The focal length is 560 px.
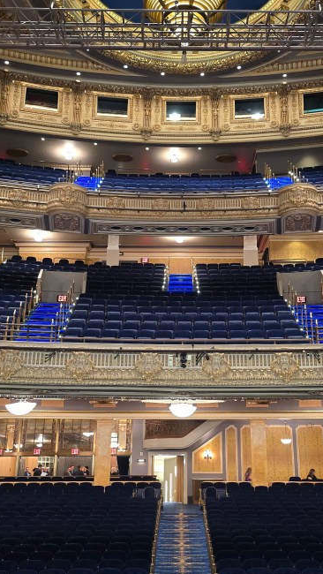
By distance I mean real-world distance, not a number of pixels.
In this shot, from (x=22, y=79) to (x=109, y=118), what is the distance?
3756mm

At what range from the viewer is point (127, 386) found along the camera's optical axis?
12.3 m

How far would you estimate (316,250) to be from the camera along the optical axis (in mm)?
22891

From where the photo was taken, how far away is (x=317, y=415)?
16576 mm

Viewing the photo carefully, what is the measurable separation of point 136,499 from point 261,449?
420cm

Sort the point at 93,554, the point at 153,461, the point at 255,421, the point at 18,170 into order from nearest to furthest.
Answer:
the point at 93,554 < the point at 255,421 < the point at 153,461 < the point at 18,170

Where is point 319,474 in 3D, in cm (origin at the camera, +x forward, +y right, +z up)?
(1742, 495, -584)

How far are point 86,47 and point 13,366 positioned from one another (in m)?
7.08

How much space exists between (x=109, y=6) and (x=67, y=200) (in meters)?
7.38

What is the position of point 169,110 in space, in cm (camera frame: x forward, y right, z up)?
(2353, 36, 755)

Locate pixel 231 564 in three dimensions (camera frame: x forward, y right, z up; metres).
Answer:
(7.81, 0.97, -3.81)

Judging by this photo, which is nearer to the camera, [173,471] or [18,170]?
[173,471]

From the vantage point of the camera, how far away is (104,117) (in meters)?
23.1

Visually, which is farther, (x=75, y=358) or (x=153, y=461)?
(x=153, y=461)

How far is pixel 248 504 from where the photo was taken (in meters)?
11.8

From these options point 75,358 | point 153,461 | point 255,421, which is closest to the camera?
point 75,358

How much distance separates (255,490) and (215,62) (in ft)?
51.2

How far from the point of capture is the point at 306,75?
21753 millimetres

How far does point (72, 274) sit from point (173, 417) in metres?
6.17

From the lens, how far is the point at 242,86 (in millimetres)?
22560

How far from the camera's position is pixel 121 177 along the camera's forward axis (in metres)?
22.8

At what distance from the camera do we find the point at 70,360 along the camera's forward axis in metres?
12.3

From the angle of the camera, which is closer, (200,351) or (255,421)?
(200,351)
